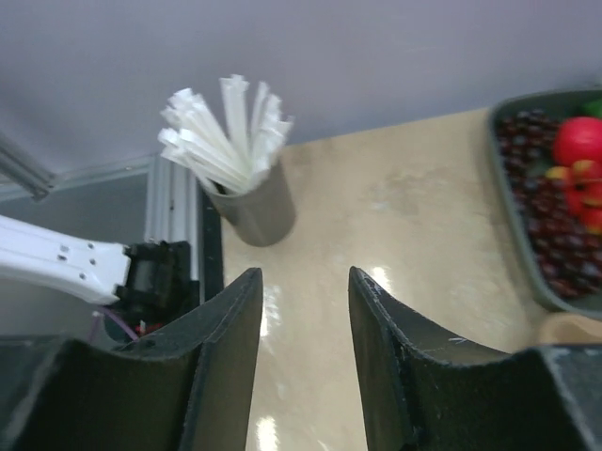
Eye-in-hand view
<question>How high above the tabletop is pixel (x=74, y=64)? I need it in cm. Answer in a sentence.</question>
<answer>Measured up from the tabletop, pixel (x=74, y=64) is at 20.9 cm.</answer>
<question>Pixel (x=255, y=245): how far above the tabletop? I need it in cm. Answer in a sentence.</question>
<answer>Measured up from the tabletop, pixel (x=255, y=245) is at 0.0 cm.</answer>
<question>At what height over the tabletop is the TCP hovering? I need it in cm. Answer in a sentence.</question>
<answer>The fingertips are 38.8 cm off the tabletop.</answer>
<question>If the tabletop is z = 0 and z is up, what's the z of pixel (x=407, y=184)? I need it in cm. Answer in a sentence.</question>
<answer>Measured up from the tabletop, pixel (x=407, y=184) is at 0.0 cm.</answer>
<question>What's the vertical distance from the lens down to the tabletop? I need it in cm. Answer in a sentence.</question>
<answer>The lens's height over the tabletop is 52.9 cm.</answer>
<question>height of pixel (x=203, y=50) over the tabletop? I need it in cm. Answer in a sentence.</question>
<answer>Measured up from the tabletop, pixel (x=203, y=50) is at 19.0 cm.</answer>
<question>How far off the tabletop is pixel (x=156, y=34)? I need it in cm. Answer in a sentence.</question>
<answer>Relative to the tabletop, the height of pixel (x=156, y=34) is 22.7 cm.</answer>
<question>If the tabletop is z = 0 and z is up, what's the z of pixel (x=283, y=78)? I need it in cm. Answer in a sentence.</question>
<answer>Measured up from the tabletop, pixel (x=283, y=78) is at 11.7 cm.</answer>
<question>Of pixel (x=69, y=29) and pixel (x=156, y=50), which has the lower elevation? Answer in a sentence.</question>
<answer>The one that's lower is pixel (x=156, y=50).</answer>
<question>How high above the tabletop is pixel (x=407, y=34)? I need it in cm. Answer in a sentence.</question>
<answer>Relative to the tabletop, the height of pixel (x=407, y=34) is 15.1 cm.</answer>
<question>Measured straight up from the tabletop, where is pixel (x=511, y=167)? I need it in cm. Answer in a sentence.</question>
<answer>Pixel (x=511, y=167) is 4.5 cm above the tabletop.</answer>
